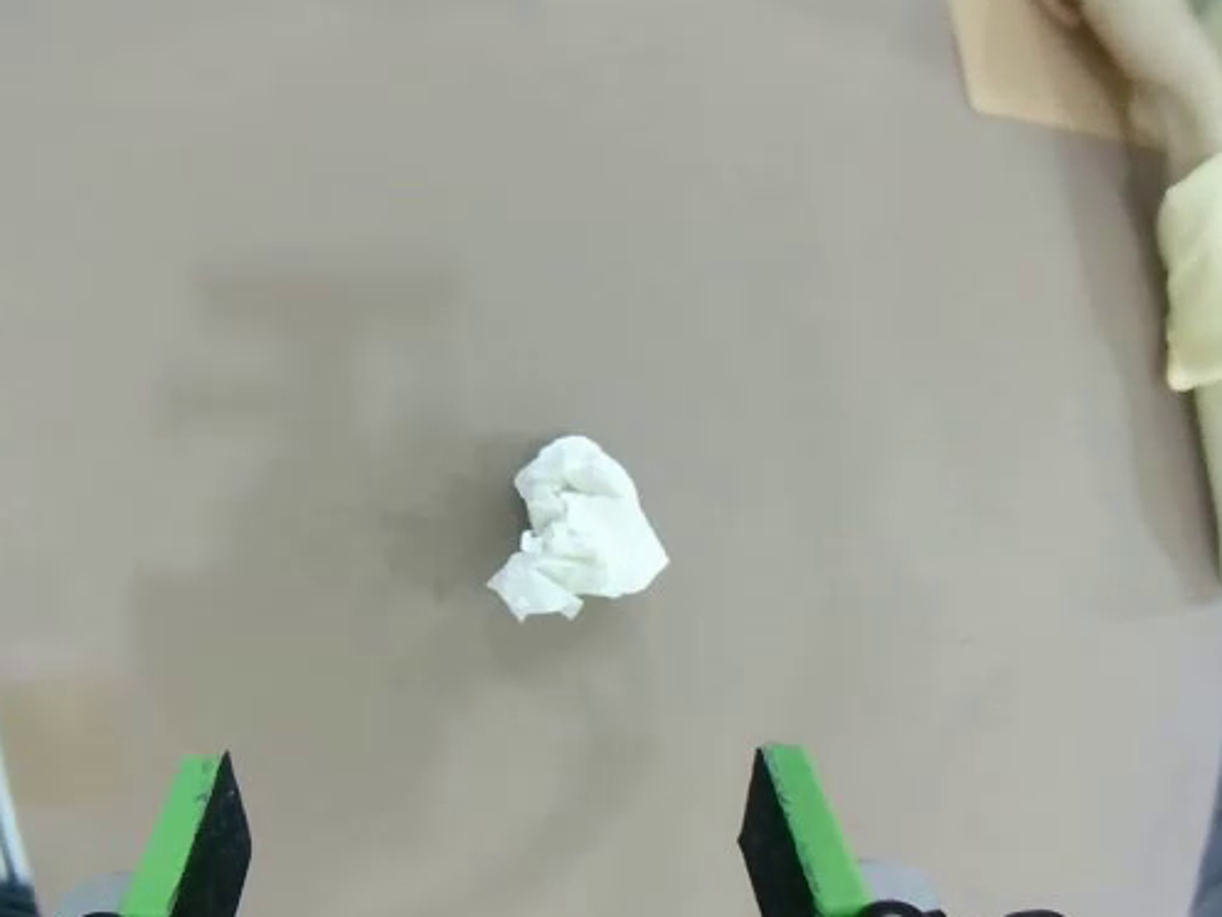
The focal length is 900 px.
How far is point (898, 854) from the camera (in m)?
0.340
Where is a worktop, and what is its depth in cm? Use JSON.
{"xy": [333, 205], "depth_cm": 27.2}
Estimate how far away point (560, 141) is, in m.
0.284
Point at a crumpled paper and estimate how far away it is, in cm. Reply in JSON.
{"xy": [577, 531], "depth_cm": 26.5}
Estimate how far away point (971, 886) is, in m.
0.352
